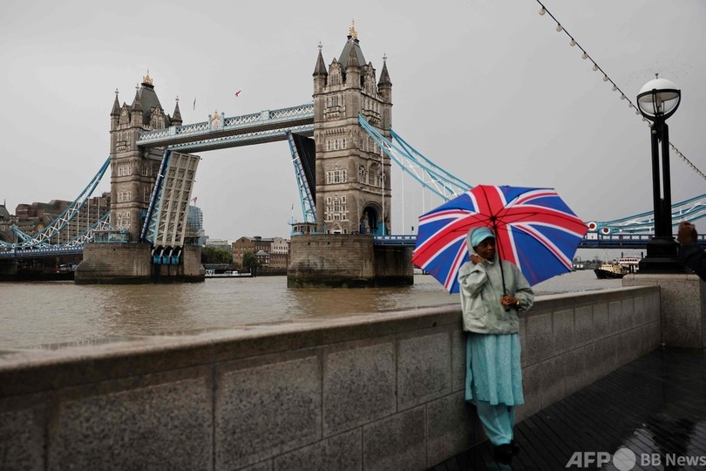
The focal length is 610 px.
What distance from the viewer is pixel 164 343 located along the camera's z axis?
2.20 m

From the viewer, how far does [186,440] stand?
7.21 feet

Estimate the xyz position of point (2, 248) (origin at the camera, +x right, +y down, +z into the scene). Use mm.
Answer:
(-41969, 1512, 72938)

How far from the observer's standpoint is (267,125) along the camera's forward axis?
47281 millimetres

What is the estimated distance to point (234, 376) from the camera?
2385 mm

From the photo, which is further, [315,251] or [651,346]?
[315,251]

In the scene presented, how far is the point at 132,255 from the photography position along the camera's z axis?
2062 inches

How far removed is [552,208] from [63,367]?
2925mm

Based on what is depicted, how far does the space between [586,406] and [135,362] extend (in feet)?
12.6

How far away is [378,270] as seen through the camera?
42.2m

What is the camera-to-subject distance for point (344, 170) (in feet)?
143

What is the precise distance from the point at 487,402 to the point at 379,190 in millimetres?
43070

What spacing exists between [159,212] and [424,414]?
174 feet

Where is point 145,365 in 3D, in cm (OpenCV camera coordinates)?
(-71, 44, 208)

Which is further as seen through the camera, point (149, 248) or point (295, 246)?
point (149, 248)

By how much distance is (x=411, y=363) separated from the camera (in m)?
3.37

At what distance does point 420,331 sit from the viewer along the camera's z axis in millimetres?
3451

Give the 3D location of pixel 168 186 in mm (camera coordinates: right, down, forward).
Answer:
(-16242, -4339, 53719)

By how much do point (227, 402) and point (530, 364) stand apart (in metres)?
2.75

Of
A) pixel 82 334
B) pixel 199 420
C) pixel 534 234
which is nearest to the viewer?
pixel 199 420

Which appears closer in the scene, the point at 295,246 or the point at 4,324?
the point at 4,324

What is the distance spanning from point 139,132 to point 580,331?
58.4 meters

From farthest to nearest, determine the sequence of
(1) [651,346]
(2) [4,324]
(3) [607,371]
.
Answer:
(2) [4,324], (1) [651,346], (3) [607,371]
